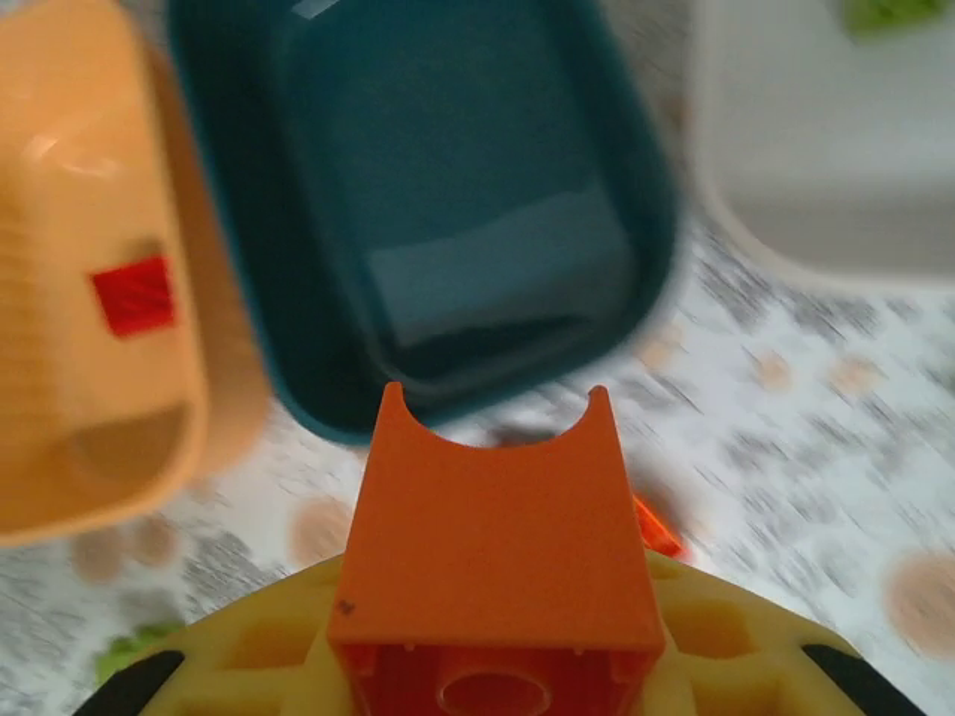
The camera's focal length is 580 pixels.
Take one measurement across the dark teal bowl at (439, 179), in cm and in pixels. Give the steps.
Actual size ~ 16.4 cm
Edge pixels: (225, 235), (644, 110)
Size in the image = sqrt((644 - 225)**2 + (235 - 110)**2) = 437 px
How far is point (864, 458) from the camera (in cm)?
22.5
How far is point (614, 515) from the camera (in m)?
0.07
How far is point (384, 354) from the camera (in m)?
0.28
